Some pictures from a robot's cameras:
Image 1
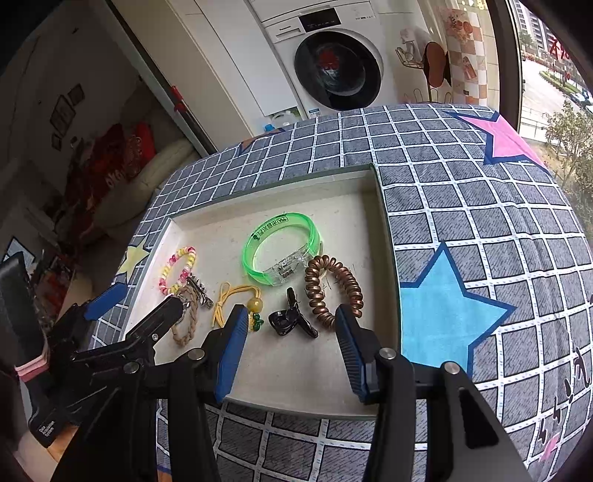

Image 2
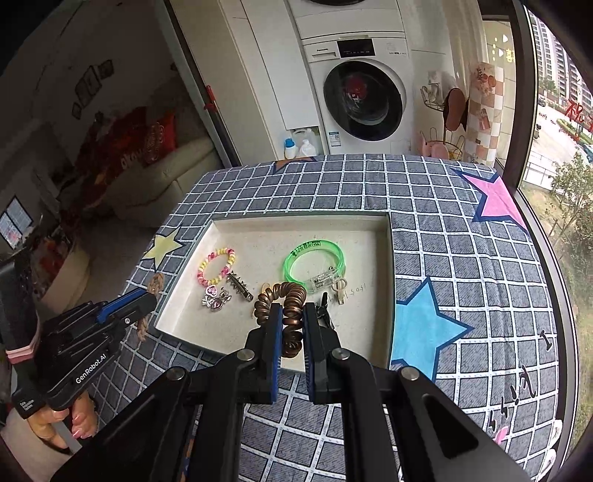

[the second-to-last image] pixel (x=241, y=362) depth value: 173 millimetres
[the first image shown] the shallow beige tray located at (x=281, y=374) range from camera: 156 millimetres
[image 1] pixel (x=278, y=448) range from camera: 122 millimetres
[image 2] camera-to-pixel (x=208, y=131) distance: 1216 millimetres
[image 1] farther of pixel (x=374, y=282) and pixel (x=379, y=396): Pixel (x=374, y=282)
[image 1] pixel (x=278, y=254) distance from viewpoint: 223 millimetres
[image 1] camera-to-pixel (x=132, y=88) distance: 1349 millimetres
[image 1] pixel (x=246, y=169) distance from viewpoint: 363 millimetres
